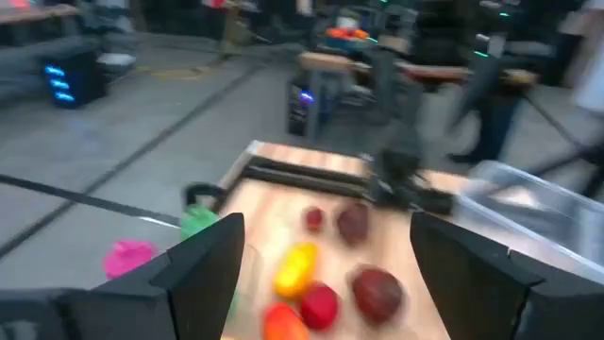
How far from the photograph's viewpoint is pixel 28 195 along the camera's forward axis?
6.450ft

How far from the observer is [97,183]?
6.902 feet

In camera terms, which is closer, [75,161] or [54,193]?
[54,193]

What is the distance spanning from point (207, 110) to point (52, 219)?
1.760 meters

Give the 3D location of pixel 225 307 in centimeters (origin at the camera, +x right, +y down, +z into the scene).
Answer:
(-2.2, 3.8, 8.6)

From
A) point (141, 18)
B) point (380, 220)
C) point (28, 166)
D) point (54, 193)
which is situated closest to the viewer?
point (380, 220)

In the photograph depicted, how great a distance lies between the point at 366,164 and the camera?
2.762ft

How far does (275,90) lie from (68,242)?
110.29 inches

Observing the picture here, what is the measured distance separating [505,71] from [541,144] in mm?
3299

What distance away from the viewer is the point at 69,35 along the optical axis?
3164 millimetres

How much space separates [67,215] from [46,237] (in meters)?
0.181

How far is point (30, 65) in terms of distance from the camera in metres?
3.014

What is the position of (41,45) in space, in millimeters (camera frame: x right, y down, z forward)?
(-2524, -1225, 2906)

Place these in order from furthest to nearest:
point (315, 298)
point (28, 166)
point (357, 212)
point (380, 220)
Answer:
point (28, 166), point (380, 220), point (357, 212), point (315, 298)

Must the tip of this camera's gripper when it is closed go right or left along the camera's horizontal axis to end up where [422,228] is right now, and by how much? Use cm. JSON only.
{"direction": "right", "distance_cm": 2.8}

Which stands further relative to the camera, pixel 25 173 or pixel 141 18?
pixel 141 18

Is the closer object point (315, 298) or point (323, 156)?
point (315, 298)

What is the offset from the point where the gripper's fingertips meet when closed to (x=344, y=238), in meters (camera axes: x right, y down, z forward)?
(0.070, 0.108, 0.492)

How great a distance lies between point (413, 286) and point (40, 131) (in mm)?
3329

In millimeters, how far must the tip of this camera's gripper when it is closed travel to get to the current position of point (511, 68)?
265

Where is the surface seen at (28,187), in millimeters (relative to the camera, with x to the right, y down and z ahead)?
(-1851, 94, 2034)

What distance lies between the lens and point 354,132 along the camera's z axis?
8.507 ft

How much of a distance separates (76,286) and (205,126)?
1806mm

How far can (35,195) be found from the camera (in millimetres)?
1961

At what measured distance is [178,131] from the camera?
2814 millimetres

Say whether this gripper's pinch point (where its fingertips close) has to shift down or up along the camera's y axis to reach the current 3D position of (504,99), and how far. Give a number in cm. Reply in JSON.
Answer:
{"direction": "up", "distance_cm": 9.1}

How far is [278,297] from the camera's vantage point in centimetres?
50.2
